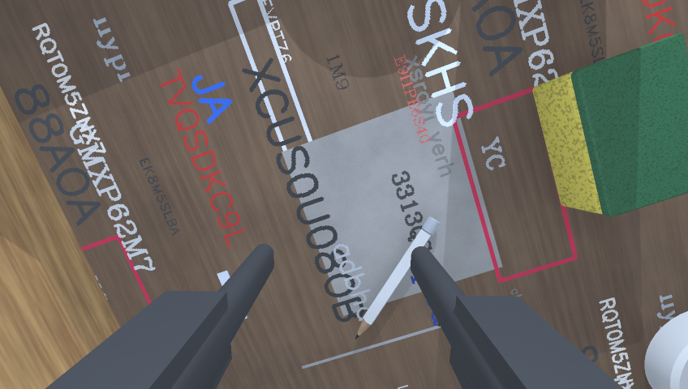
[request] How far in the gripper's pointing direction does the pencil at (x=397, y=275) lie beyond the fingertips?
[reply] Looks like 4.8 cm.
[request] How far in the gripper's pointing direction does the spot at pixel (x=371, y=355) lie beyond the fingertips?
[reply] Looks like 5.3 cm.
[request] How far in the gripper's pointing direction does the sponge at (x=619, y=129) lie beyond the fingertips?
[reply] Looks like 2.1 cm.
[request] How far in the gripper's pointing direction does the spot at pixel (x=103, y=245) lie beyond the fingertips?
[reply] Looks like 6.3 cm.
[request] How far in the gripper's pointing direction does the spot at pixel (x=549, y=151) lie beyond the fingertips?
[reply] Looks like 5.6 cm.
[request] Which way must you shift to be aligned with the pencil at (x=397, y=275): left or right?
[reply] Right, I think.
